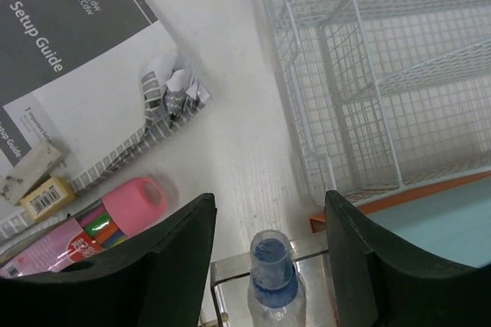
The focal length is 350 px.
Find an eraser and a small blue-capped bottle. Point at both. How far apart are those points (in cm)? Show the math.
Eraser: at (44, 157), depth ≈ 27.9 cm
Small blue-capped bottle: at (275, 292), depth ≈ 16.5 cm
Gap in the image plane ≈ 20.1 cm
Depth gap = 27.9 - 16.5 = 11.4 cm
Total distance = √(gap in the image plane² + depth gap²) = √(20.1² + 11.4²) = 23.1 cm
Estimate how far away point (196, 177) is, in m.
0.331
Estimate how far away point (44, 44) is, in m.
0.302
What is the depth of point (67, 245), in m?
0.263
